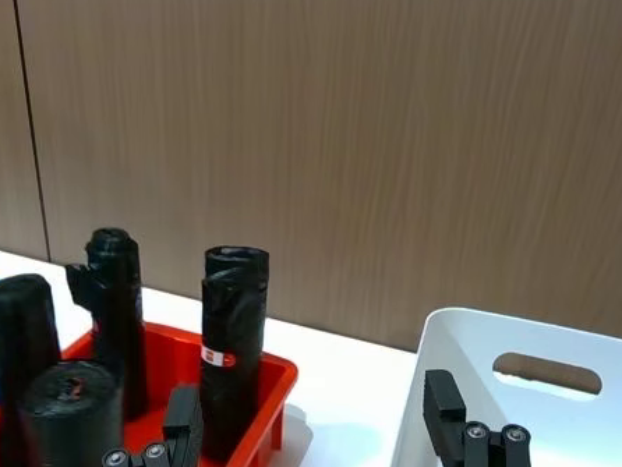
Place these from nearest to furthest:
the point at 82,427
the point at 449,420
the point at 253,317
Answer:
the point at 449,420 < the point at 82,427 < the point at 253,317

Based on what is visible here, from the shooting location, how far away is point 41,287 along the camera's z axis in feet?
1.07

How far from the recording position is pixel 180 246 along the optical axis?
0.63 m

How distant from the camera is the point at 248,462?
342 mm

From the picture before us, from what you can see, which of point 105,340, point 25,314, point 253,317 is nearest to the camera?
point 25,314

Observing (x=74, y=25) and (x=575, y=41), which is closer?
(x=575, y=41)

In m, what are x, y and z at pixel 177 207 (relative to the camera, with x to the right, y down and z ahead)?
(-0.149, -0.030, 0.611)

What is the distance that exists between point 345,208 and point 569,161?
0.20m

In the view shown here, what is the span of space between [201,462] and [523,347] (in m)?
0.26

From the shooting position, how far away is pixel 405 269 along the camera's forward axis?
55.1 centimetres

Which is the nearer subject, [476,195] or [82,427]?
[82,427]

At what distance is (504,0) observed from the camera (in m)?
0.44

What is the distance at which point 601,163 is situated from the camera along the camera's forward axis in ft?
1.50

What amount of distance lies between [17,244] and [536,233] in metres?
0.63

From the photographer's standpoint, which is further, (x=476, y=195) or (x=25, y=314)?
(x=476, y=195)

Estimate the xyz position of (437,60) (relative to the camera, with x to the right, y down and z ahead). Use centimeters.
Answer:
(10.8, -14.9, 46.9)

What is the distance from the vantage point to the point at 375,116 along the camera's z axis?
1.653 ft

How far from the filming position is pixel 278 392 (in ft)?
1.31

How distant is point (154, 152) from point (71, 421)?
406 millimetres

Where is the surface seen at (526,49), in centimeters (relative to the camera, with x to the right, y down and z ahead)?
(17.5, -15.0, 44.4)

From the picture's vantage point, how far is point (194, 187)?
0.59 meters

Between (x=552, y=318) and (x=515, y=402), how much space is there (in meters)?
0.11

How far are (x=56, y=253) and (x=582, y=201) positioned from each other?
0.60 meters
